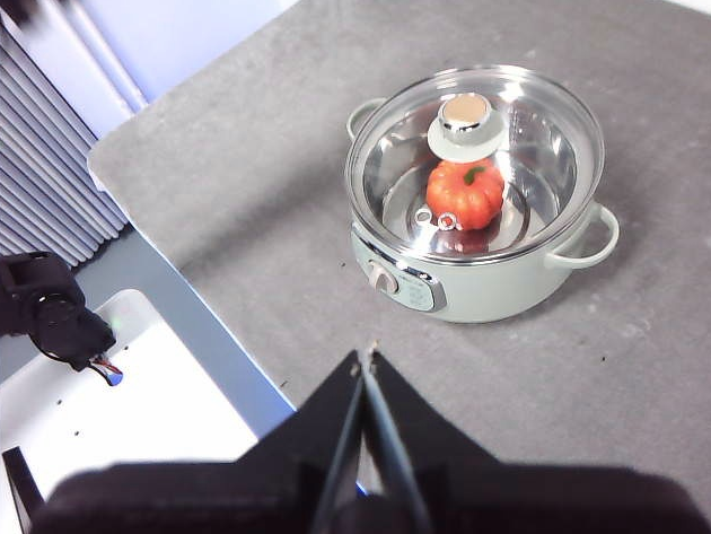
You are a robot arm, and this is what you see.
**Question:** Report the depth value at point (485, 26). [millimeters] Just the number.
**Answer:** 793

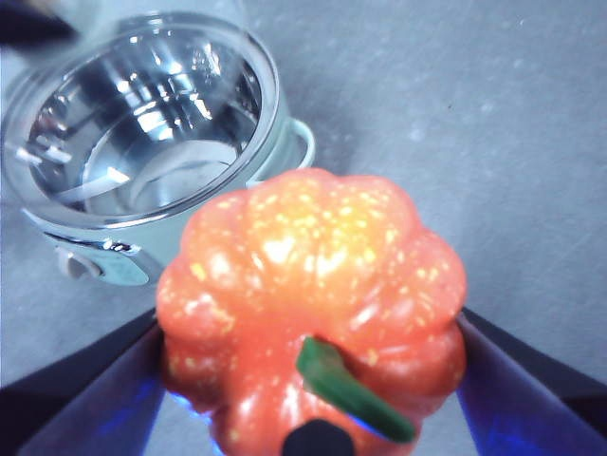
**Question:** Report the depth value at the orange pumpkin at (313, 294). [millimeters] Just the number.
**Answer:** 89

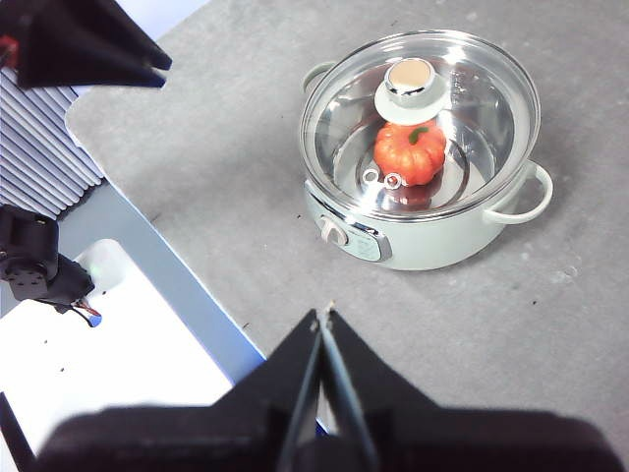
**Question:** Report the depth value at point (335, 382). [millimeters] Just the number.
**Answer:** 100

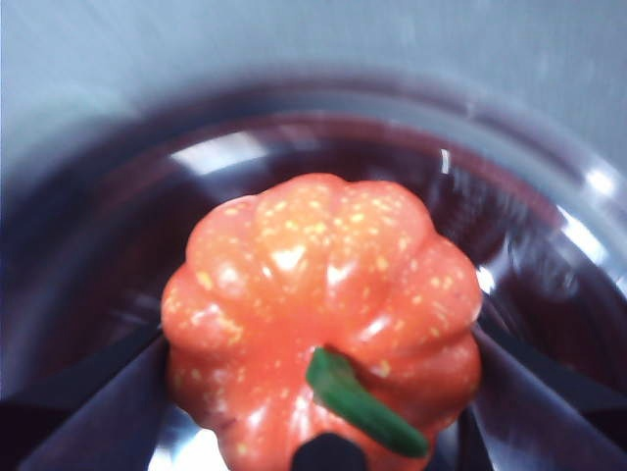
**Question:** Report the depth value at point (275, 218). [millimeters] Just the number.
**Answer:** 98

